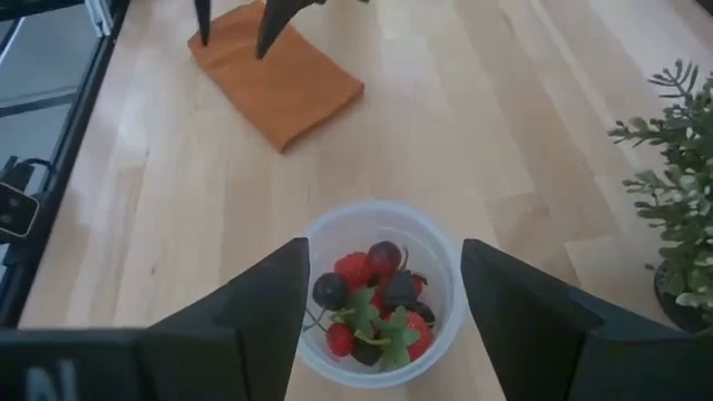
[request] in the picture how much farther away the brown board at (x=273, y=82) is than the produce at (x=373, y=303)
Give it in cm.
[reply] 17.4 cm
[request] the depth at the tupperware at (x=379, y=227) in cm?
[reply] 23.6 cm
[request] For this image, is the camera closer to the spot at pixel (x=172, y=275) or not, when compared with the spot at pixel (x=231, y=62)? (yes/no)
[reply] yes
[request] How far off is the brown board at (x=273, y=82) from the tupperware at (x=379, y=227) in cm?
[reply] 25.3 cm
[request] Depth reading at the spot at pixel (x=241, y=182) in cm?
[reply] 35.5 cm
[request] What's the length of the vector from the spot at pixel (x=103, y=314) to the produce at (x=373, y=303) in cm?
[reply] 24.0 cm
